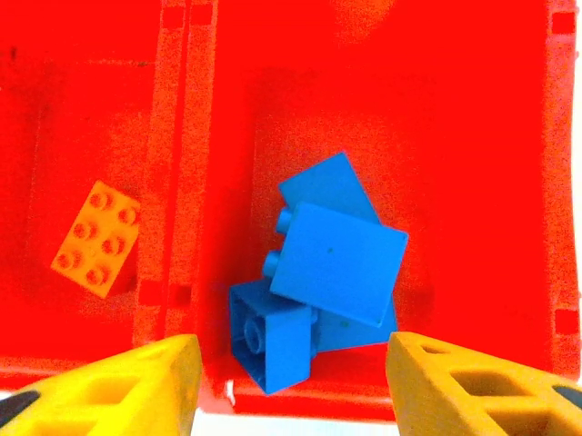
The spot at pixel column 202, row 93 has a depth from the camera of 11 cm.
Of the spot at pixel column 16, row 342 and the spot at pixel column 262, row 305, the more remote from the camera is the spot at pixel column 16, row 342.
Of the spot at pixel column 293, row 111 and the spot at pixel column 307, row 178, the more distant from the viewpoint is the spot at pixel column 293, row 111.
The camera is separated from the spot at pixel column 18, row 247 by 18 cm.
From where the picture was taken, the spot at pixel column 239, row 112 is about 15 cm away.
